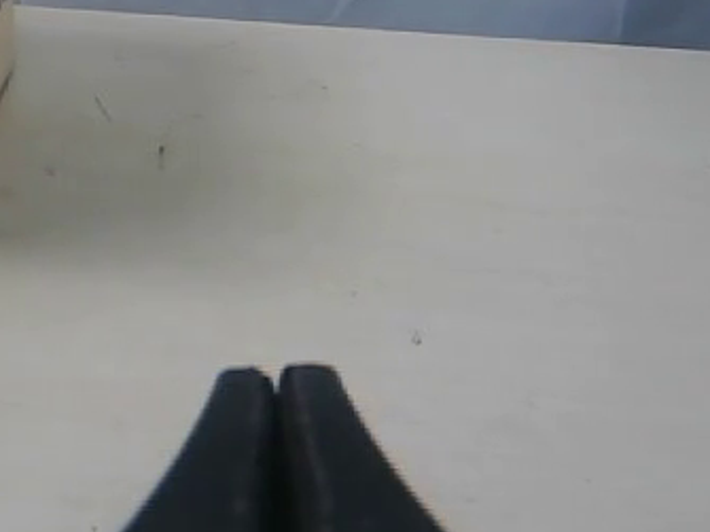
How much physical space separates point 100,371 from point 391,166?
20.7cm

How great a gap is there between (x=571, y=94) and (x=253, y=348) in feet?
0.998

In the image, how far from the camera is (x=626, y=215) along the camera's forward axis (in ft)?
1.721

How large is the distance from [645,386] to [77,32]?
41.4 centimetres

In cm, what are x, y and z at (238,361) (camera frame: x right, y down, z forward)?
(-4.6, 3.7, 41.1)

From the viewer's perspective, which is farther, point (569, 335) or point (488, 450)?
point (569, 335)

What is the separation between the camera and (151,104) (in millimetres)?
577

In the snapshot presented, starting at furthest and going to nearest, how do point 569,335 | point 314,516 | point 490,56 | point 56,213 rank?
1. point 490,56
2. point 56,213
3. point 569,335
4. point 314,516

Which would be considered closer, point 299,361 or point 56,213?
point 299,361

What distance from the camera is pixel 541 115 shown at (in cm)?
60.7

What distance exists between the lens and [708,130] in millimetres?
606

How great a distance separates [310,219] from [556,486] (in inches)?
7.02

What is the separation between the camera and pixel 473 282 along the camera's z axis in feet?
1.534

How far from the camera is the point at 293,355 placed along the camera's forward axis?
0.418 metres

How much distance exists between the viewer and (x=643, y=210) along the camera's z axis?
0.530 metres

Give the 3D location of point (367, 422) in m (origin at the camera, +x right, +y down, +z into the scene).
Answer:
(0.004, 0.057, 0.391)

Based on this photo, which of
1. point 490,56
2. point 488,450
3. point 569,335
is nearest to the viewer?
point 488,450

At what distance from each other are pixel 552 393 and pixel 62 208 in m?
0.237

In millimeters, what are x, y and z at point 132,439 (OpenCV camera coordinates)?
(-79, 61, 373)

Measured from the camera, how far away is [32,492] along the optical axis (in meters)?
0.350

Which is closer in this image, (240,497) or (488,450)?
(240,497)

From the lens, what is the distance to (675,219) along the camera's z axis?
1.729 feet

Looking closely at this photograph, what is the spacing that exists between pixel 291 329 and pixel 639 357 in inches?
5.51
